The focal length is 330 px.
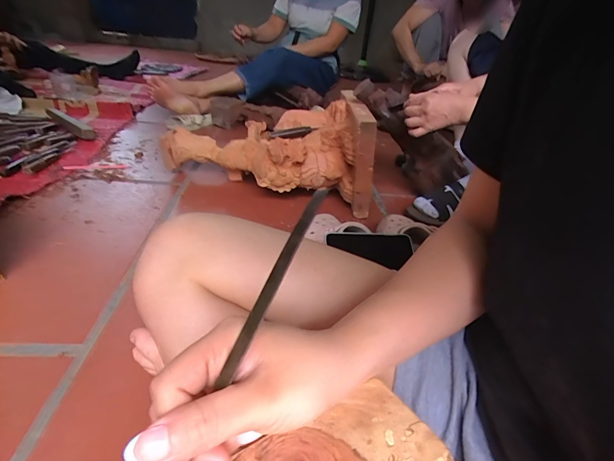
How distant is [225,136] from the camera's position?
4.172 feet

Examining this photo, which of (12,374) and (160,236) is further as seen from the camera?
(12,374)

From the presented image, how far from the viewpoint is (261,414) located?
0.159 m

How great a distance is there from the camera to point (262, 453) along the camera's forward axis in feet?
0.594

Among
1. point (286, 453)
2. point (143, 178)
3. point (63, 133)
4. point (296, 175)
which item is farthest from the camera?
point (63, 133)

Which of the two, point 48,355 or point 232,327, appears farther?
point 48,355

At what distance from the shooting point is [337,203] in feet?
2.750

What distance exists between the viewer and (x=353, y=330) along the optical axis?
0.212 m

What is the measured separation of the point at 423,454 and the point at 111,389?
1.203 ft

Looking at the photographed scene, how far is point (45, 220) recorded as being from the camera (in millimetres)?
677

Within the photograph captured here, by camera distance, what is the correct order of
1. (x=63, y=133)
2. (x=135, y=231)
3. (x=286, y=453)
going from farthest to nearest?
(x=63, y=133) > (x=135, y=231) > (x=286, y=453)

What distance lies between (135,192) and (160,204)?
101mm

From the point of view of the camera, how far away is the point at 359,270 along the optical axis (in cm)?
35.0

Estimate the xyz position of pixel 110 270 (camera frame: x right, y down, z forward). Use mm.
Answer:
(-351, 71, 586)

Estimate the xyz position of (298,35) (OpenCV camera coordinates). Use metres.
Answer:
(-0.045, -1.034, 1.739)

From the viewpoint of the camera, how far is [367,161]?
0.718 m

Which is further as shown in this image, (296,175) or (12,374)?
(296,175)

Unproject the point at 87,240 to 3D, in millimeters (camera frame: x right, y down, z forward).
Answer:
(-425, 20, 635)

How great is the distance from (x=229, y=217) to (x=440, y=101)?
1.802ft

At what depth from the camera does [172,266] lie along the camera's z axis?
0.298 m

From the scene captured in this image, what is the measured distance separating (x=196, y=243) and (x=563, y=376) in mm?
288

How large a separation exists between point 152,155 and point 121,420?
2.725 feet

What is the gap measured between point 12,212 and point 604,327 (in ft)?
3.042
